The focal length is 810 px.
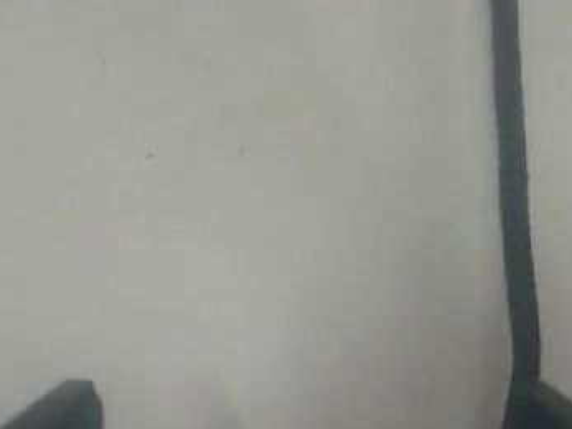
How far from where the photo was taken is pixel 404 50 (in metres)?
0.209

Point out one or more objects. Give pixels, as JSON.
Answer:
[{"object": "strand", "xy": [510, 212]}]

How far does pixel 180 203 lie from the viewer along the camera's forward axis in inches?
8.09

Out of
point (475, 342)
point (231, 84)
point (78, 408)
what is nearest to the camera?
point (78, 408)

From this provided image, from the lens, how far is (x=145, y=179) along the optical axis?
8.20 inches

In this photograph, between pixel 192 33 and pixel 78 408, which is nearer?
pixel 78 408

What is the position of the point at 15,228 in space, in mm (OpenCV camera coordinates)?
(-68, 4, 209)

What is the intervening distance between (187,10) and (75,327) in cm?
8.8

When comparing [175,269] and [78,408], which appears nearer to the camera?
[78,408]

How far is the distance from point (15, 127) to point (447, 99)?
0.367 ft

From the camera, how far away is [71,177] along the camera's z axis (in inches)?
8.30

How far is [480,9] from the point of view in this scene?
8.27 inches

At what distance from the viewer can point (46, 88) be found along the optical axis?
0.716 feet

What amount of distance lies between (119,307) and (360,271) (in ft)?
0.196

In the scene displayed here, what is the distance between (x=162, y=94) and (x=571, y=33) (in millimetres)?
106

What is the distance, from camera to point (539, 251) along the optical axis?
0.191m

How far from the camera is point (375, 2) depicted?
0.703 feet

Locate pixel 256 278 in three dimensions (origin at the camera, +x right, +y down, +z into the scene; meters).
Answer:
(-0.007, 0.016, 0.198)
